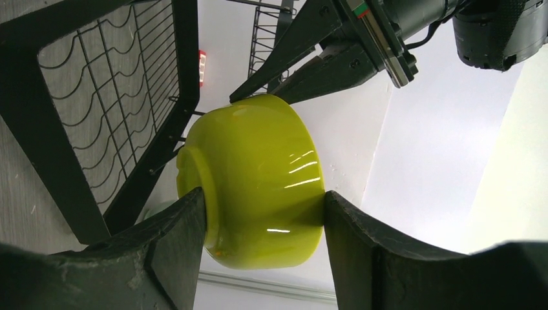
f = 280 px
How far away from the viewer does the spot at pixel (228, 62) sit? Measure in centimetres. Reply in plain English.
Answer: Roughly 79.6 cm.
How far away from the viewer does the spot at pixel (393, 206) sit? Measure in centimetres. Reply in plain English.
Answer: Roughly 90.0 cm.
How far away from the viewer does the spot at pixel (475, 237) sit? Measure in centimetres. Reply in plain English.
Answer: Roughly 92.3 cm.
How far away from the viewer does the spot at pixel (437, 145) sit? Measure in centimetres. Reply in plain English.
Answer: Roughly 84.4 cm.
